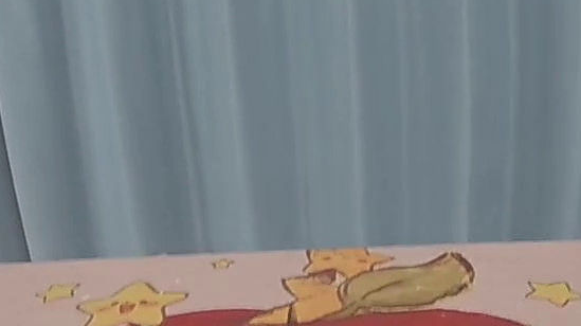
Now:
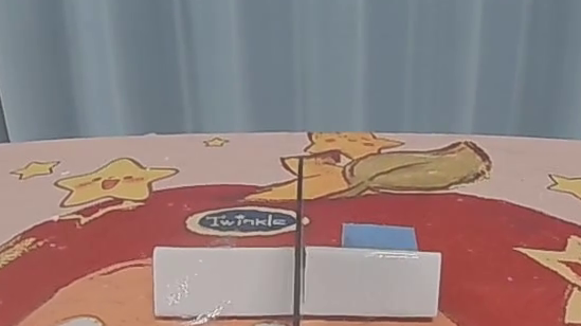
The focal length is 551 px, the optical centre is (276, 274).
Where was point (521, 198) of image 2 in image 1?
[499, 309]
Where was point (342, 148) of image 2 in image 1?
[337, 266]
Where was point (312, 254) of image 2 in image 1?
out of view
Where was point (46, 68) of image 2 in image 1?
[62, 180]
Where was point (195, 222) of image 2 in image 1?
out of view
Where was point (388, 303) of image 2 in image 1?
out of view
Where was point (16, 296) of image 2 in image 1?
out of view
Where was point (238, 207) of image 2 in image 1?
out of view
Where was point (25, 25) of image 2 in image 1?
[42, 140]
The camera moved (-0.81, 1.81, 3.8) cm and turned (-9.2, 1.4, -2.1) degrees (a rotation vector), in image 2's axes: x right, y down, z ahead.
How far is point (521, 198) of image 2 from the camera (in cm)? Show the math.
In image 1: (499, 309)
Lens distortion: too large to triangulate
Depth by eye ≈ 31.7 cm
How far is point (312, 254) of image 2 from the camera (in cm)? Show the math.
In image 1: out of view, so can't triangulate
Depth by eye ≈ 21.6 cm
